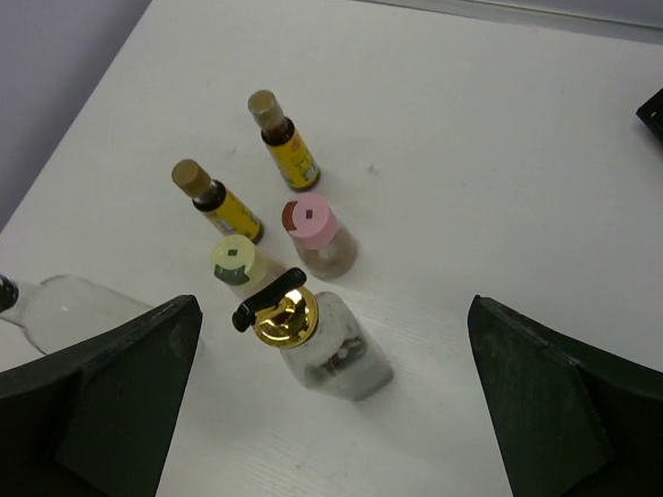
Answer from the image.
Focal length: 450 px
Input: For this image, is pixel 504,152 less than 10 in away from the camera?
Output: No.
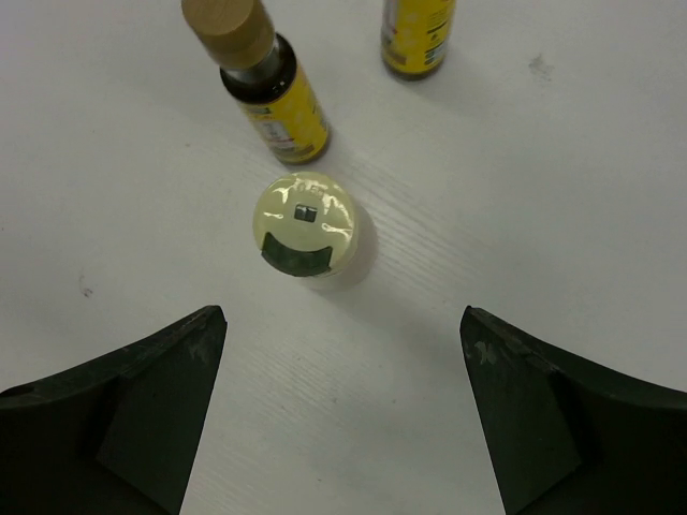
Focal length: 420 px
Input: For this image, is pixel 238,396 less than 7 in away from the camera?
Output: No.
